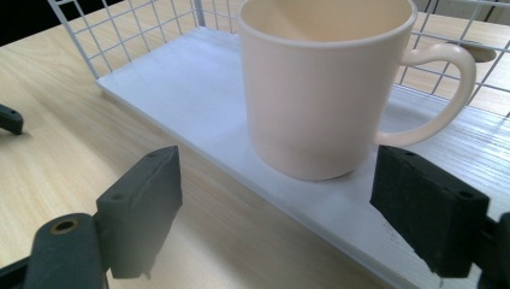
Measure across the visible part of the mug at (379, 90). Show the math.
Actual size ~ 10.6 cm
Edge pixels: (245, 90), (472, 90)
Size in pixels = 472 - 245 = 227 px
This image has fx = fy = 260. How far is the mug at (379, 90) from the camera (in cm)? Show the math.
Depth = focal length * actual size / size in pixels = 260 * 10.6 / 227 = 12.1 cm
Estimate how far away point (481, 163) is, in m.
0.164
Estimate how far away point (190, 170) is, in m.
0.201
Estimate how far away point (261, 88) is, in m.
0.130
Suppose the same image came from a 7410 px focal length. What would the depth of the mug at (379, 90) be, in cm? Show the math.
Depth = focal length * actual size / size in pixels = 7410 * 10.6 / 227 = 346.0 cm
